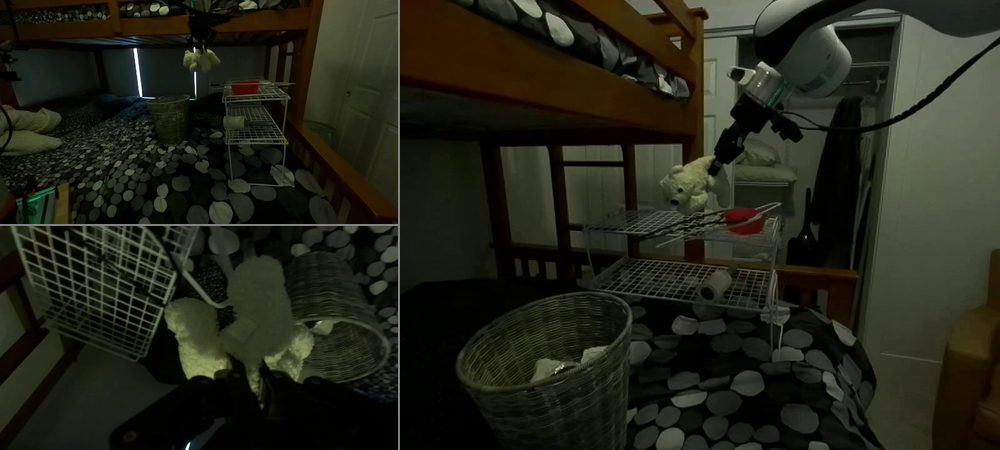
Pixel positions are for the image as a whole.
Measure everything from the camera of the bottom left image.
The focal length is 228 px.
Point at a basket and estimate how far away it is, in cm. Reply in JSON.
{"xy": [323, 288], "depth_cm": 51.5}
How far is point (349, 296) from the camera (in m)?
0.497
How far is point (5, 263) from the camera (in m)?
0.682
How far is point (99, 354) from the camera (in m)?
1.334
